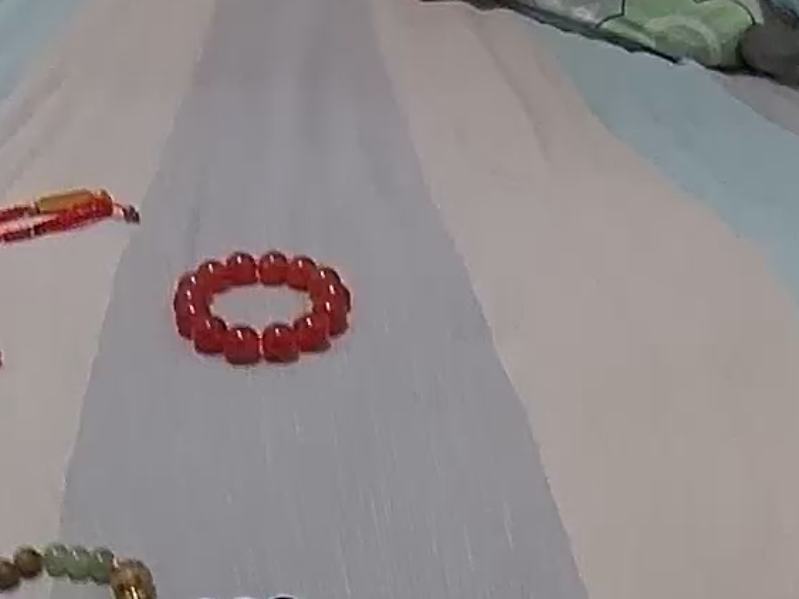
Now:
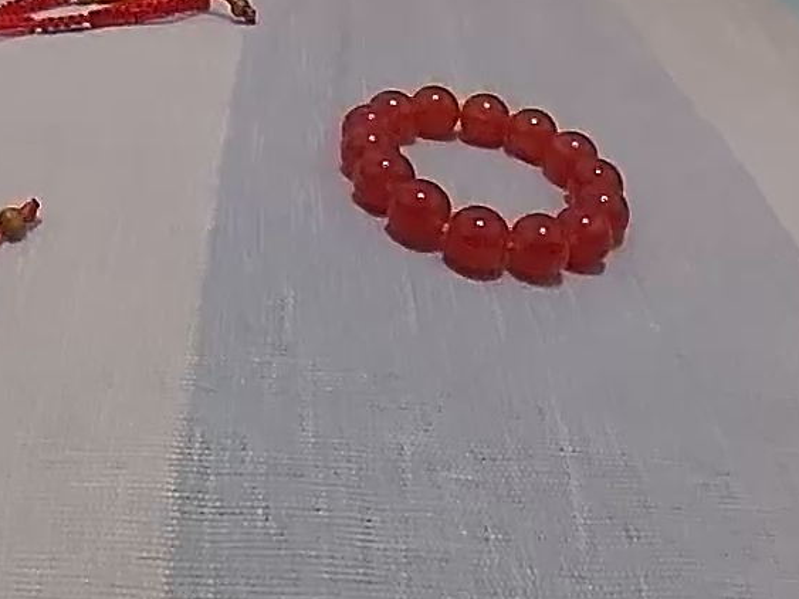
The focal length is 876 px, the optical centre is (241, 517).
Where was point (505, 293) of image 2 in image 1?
[258, 371]
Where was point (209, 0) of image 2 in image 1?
[111, 209]
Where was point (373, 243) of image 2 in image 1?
[184, 354]
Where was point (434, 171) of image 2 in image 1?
[226, 307]
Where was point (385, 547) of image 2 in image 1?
[165, 496]
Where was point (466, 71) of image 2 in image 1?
[268, 234]
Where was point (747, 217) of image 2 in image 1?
[450, 295]
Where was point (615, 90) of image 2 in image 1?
[382, 224]
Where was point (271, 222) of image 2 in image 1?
[129, 349]
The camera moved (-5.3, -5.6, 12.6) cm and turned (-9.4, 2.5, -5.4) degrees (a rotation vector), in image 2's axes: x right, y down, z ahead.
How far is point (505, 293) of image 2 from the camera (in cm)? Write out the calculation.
In image 1: (258, 371)
Lens distortion: too large to triangulate
Estimated depth: about 16.3 cm
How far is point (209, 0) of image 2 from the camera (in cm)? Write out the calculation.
In image 1: (111, 209)
Lens distortion: too large to triangulate
Estimated depth: about 25.0 cm
